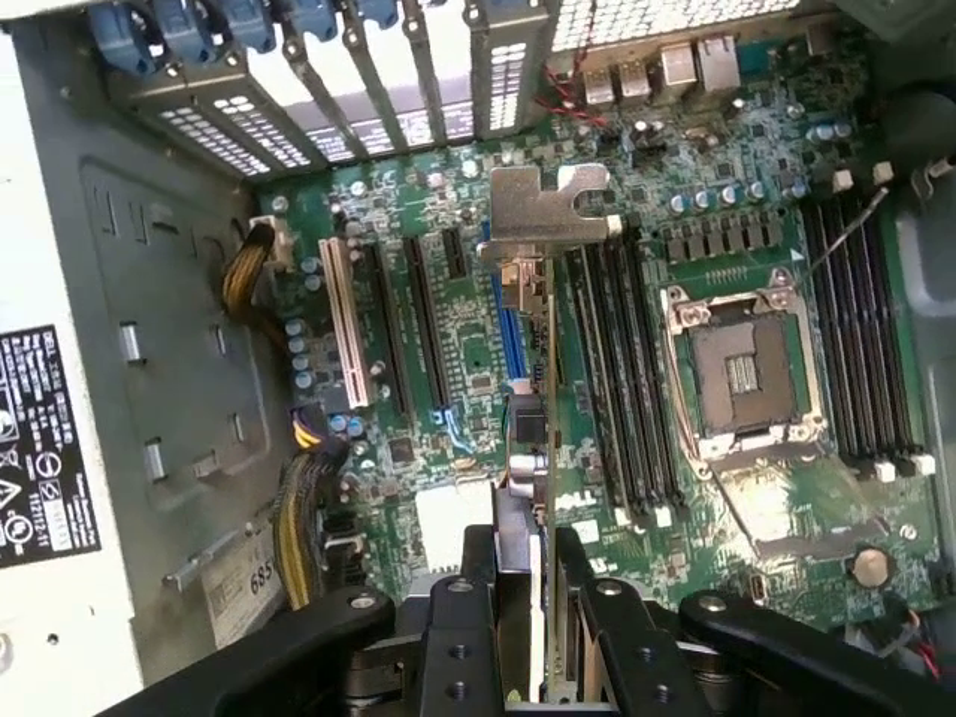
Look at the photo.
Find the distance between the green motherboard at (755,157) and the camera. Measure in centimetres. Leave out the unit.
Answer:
30.0
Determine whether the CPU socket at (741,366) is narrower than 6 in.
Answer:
yes
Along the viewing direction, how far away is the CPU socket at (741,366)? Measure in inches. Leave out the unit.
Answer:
12.0
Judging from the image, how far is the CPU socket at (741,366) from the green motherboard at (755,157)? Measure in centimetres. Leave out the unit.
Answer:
10.8
